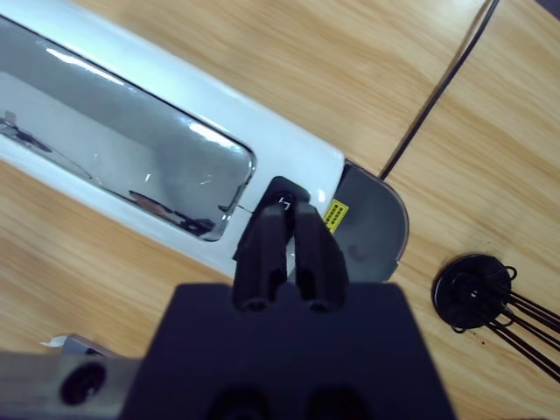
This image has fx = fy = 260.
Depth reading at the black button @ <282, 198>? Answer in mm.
122
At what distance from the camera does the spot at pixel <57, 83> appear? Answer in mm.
115
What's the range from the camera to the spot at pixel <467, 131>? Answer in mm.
331
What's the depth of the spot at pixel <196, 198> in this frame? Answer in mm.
123
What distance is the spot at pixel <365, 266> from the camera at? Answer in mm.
184
